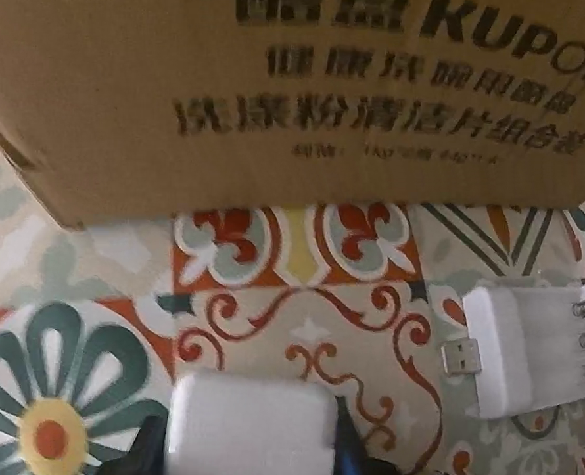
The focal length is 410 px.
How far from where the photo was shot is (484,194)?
5.88 inches

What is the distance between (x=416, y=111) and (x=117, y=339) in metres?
0.117

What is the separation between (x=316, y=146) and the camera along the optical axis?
0.371 feet

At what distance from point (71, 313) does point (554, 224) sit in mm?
214

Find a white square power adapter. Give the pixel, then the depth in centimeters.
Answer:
[251, 456], 8.8 centimeters

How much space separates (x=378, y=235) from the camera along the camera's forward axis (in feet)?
0.499

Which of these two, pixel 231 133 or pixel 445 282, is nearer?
pixel 231 133

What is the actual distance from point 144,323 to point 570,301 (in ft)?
0.563

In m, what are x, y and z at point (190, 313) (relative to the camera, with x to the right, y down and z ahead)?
(-0.034, 0.025, 0.131)

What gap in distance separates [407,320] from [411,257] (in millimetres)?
25

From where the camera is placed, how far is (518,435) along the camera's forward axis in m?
0.124

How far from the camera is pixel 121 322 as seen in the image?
0.416ft

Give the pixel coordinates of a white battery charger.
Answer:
(534,351)

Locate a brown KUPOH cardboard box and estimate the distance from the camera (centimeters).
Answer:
(284, 41), 7.8 centimeters

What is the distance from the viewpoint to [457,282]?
5.81 inches

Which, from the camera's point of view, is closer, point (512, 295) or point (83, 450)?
point (83, 450)

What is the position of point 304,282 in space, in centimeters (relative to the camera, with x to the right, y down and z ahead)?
(0.4, 1.6, 14.0)

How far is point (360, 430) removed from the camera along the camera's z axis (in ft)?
0.393

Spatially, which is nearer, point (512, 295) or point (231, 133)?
point (231, 133)

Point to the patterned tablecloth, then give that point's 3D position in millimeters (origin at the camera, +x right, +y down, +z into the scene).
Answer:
(53,305), at (-86, 21, 127)

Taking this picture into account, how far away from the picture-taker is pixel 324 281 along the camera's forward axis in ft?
0.464
